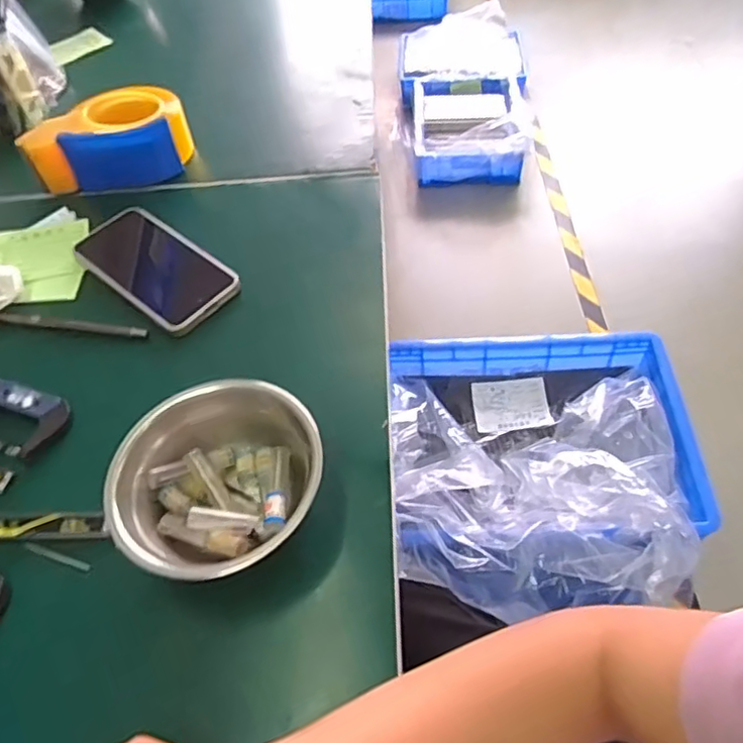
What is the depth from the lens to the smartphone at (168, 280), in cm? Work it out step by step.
Edges: (99, 224), (214, 314)
Real size parallel to the image plane ≈ 12.8 cm
Size in the image = sqrt((214 - 99)^2 + (314 - 224)^2) = 146 px
Focal length ≈ 620 px
Distance from the camera = focal length * real size / size in the image = 620 * 12.8 / 146 = 54.4 cm
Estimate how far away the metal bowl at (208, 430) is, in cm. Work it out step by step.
Edges: (104, 480), (322, 480)
Real size parallel to the image plane ≈ 14.1 cm
Size in the image = 322 - 104 = 218 px
Distance from the camera = focal length * real size / size in the image = 620 * 14.1 / 218 = 40.1 cm
